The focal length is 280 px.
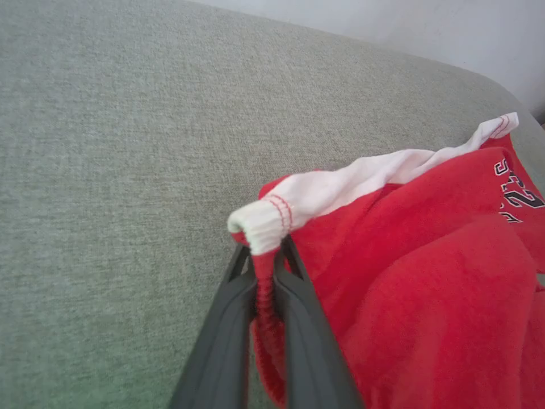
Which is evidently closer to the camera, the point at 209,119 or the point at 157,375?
the point at 157,375

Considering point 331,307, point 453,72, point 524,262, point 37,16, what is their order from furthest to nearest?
point 453,72, point 37,16, point 524,262, point 331,307

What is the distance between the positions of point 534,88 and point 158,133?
97.4cm

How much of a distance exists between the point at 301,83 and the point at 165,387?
0.212 m

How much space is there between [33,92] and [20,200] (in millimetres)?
62

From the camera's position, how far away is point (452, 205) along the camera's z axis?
0.172 metres

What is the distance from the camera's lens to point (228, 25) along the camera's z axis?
240 mm

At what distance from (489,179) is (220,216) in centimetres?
19.5

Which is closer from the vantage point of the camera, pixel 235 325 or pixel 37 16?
pixel 235 325

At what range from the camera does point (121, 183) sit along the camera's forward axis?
12.5 centimetres

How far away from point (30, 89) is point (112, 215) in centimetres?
8.1

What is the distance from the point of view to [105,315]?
0.099 metres

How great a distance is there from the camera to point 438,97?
0.998 feet

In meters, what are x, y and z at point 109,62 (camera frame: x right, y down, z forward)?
(-0.095, -0.083, 0.163)

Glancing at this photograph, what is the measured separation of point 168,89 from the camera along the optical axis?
0.166m

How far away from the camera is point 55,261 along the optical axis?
101 mm

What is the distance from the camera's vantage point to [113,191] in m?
0.122

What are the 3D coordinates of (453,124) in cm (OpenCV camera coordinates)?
(18.5, -8.2, 28.1)

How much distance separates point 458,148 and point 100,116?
248 millimetres

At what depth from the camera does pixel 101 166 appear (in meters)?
0.126

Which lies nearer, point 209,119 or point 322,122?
point 209,119

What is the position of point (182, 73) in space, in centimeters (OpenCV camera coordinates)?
(-5.7, -8.3, 17.9)

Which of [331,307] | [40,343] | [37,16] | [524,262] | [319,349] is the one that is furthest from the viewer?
[37,16]
